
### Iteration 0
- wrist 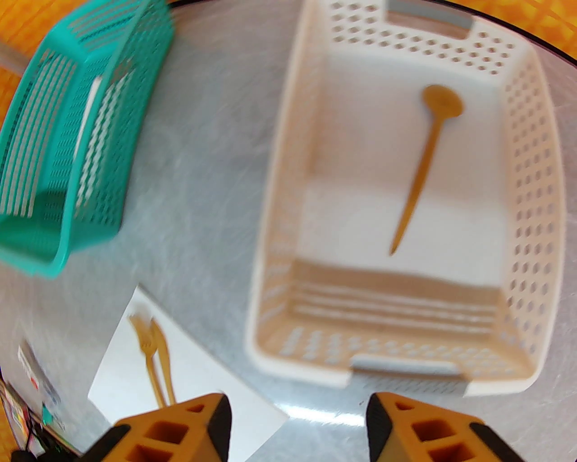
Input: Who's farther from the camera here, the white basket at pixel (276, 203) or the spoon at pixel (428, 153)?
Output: spoon
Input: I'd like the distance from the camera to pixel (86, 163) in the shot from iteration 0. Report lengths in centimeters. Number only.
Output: 20.0

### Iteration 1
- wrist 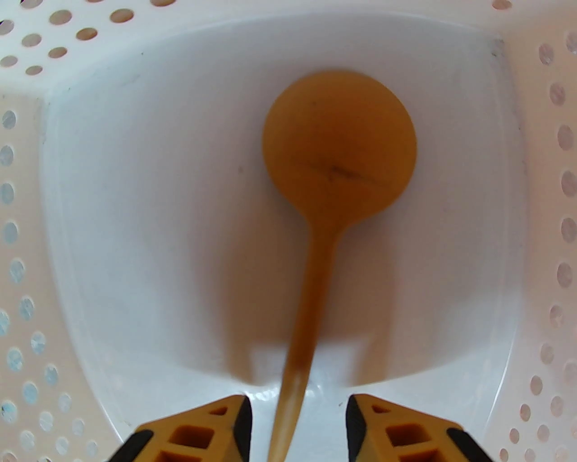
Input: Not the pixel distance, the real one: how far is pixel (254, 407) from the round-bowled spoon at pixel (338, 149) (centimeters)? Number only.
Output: 9.3
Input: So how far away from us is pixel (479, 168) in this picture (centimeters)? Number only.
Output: 8.1
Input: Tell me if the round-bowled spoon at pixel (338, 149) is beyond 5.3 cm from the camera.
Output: yes
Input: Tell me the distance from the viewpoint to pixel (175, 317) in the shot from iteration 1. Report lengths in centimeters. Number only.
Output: 9.5
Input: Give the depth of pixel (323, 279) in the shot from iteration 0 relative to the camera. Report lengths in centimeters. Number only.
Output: 25.0
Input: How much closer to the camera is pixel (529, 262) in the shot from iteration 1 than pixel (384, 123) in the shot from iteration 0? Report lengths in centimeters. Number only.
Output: 16.1
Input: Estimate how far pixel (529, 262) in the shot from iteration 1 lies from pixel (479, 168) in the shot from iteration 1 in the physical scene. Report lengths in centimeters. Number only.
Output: 4.2
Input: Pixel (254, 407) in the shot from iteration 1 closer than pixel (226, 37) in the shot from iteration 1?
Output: no
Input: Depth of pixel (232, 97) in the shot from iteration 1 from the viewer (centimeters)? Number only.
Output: 7.9
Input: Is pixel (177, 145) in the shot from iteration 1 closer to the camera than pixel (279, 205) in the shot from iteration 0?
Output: yes
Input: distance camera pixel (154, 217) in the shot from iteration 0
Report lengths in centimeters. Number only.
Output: 28.2
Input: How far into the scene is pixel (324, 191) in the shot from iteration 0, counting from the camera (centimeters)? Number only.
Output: 25.2
